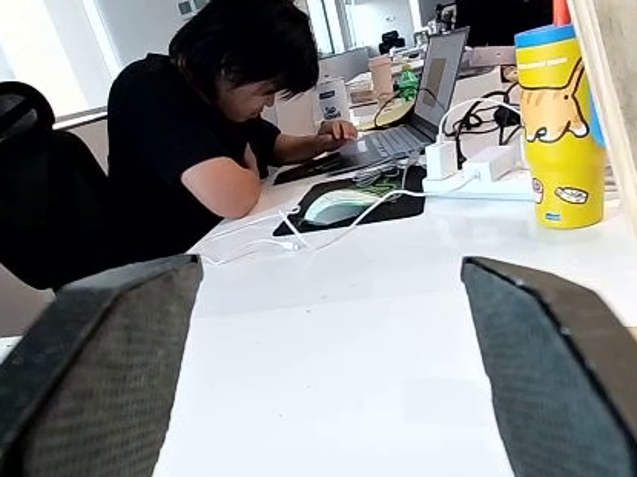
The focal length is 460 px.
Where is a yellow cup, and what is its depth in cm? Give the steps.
Location: (567, 157)
Edges: (544, 28), (578, 227)
Apparent size = sqrt((578 - 544)^2 + (227 - 28)^2) = 202 px
True size ≈ 21.1 cm
Depth = focal length * true size / apparent size = 460 * 21.1 / 202 = 48.0 cm
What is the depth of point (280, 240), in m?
0.713
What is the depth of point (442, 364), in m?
0.353
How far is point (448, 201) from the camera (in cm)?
69.1
